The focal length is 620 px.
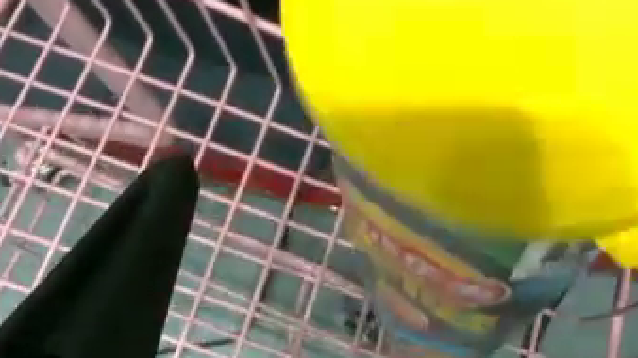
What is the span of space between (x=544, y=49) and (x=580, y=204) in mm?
19

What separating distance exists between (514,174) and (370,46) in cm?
2.3

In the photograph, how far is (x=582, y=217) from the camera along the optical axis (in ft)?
0.212

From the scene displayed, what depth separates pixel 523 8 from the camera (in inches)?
2.78

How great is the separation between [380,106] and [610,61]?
0.027m

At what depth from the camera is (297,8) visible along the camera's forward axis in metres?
0.075

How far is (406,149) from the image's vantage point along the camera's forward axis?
0.069 meters

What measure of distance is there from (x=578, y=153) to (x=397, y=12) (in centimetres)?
2.7

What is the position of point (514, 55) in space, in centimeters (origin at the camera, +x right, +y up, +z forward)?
(2.3, 1.4, 6.9)

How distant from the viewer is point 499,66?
6.9cm

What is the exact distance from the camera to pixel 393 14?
0.073 meters

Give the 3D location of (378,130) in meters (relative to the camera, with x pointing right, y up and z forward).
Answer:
(0.007, 0.006, 0.070)

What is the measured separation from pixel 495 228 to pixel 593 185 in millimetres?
12

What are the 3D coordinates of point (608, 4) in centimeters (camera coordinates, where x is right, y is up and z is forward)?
(3.5, 2.1, 6.9)

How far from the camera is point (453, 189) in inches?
2.63

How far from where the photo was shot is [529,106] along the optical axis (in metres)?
0.068

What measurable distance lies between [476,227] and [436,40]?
0.023 m

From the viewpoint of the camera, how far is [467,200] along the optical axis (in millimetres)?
66
